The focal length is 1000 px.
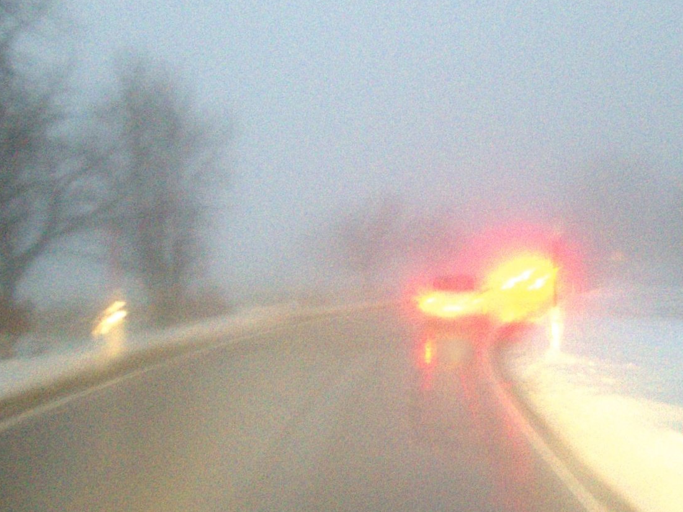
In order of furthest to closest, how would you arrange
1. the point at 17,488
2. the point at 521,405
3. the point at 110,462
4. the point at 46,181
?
the point at 46,181, the point at 521,405, the point at 110,462, the point at 17,488

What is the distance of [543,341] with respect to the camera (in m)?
15.4

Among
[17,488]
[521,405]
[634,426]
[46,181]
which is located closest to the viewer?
[17,488]

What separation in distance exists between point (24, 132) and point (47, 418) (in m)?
7.35

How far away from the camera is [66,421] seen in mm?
9749

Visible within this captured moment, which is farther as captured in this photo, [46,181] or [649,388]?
[46,181]

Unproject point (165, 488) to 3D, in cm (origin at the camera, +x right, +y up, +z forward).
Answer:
(-114, -143, 650)

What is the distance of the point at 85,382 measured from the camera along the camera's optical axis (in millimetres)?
12952

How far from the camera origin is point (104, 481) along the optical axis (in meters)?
7.09

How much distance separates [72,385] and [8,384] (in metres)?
0.79

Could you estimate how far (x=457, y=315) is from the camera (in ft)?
86.8

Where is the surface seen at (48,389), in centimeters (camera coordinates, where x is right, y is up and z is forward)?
(-351, -153, 1208)

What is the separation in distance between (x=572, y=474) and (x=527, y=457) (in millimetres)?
648

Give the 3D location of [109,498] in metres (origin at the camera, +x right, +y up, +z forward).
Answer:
(-1.53, -1.52, 6.63)

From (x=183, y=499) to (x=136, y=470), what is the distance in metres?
0.92

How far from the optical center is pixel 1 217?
1856 centimetres

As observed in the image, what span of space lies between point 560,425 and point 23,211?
12.8 meters

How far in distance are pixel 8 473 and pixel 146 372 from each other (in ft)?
22.5

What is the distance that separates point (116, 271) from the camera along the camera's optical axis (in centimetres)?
1601

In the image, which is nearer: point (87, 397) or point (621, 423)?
point (621, 423)

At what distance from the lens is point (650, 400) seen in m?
9.93

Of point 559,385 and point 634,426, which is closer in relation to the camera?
point 634,426

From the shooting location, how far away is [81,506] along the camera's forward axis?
6287mm
